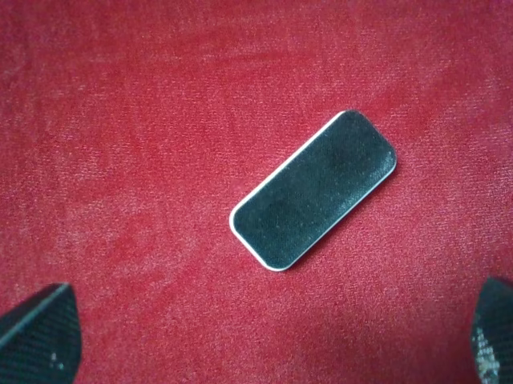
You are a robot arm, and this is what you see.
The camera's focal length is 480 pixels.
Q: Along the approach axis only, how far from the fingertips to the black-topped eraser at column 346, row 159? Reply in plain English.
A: 22.5 centimeters more.
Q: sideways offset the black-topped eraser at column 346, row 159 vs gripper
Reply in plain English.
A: For the black-topped eraser at column 346, row 159: 5.9 centimeters to the right.
